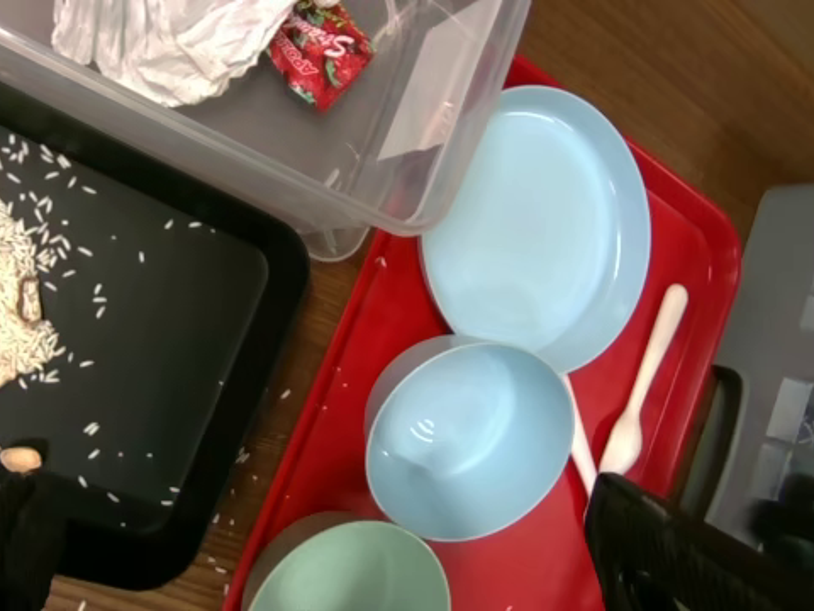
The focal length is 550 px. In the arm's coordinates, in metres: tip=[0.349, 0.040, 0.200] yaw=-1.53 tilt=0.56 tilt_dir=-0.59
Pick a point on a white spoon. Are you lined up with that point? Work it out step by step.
White spoon: at (626, 438)
Where the gripper would land: (187, 363)
Offset right in the image ≈ 0.312 m
Offset up in the image ≈ -0.065 m
Image right, in the arm's axes = (cos(yaw), sin(yaw)) = (cos(-1.53), sin(-1.53)) = (0.041, -0.999)
Image up, in the arm's axes = (-sin(yaw), cos(yaw)) = (0.999, 0.041)
Move = offset right × image right + offset up × image up = 0.312 × (0.041, -0.999) + (-0.065) × (0.999, 0.041) = (-0.052, -0.314) m
Target = tip + move = (0.349, 0.040) + (-0.052, -0.314) = (0.297, -0.274) m
Length of the move = √((-0.052)² + (-0.314)²) = 0.318 m
Lined up (within 0.02 m)? 0.318 ≥ 0.02, so no
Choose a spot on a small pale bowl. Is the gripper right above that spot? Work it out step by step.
Small pale bowl: at (468, 409)
Where the gripper would land: (187, 363)
Offset right in the image ≈ 0.171 m
Offset up in the image ≈ -0.034 m
Image right, in the arm's axes = (cos(yaw), sin(yaw)) = (cos(-1.53), sin(-1.53)) = (0.041, -0.999)
Image up, in the arm's axes = (-sin(yaw), cos(yaw)) = (0.999, 0.041)
Move = offset right × image right + offset up × image up = 0.171 × (0.041, -0.999) + (-0.034) × (0.999, 0.041) = (-0.027, -0.172) m
Target = tip + move = (0.349, 0.040) + (-0.027, -0.172) = (0.322, -0.132) m
Length of the move = √((-0.027)² + (-0.172)²) = 0.174 m
Lined up (within 0.02 m)? 0.174 ≥ 0.02, so no
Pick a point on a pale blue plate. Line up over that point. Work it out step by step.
Pale blue plate: at (536, 248)
Where the gripper would land: (187, 363)
Offset right in the image ≈ 0.229 m
Offset up in the image ≈ 0.070 m
Image right, in the arm's axes = (cos(yaw), sin(yaw)) = (cos(-1.53), sin(-1.53)) = (0.041, -0.999)
Image up, in the arm's axes = (-sin(yaw), cos(yaw)) = (0.999, 0.041)
Move = offset right × image right + offset up × image up = 0.229 × (0.041, -0.999) + 0.070 × (0.999, 0.041) = (0.079, -0.226) m
Target = tip + move = (0.349, 0.040) + (0.079, -0.226) = (0.428, -0.186) m
Length of the move = √(0.079² + (-0.226)²) = 0.239 m
Already lined up (within 0.02 m)? 0.239 ≥ 0.02, so no
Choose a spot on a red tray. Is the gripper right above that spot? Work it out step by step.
Red tray: at (521, 569)
Where the gripper would land: (187, 363)
Offset right in the image ≈ 0.227 m
Offset up in the image ≈ -0.151 m
Image right, in the arm's axes = (cos(yaw), sin(yaw)) = (cos(-1.53), sin(-1.53)) = (0.041, -0.999)
Image up, in the arm's axes = (-sin(yaw), cos(yaw)) = (0.999, 0.041)
Move = offset right × image right + offset up × image up = 0.227 × (0.041, -0.999) + (-0.151) × (0.999, 0.041) = (-0.142, -0.233) m
Target = tip + move = (0.349, 0.040) + (-0.142, -0.233) = (0.207, -0.193) m
Length of the move = √((-0.142)² + (-0.233)²) = 0.273 m
Lined up (within 0.02 m)? 0.273 ≥ 0.02, so no
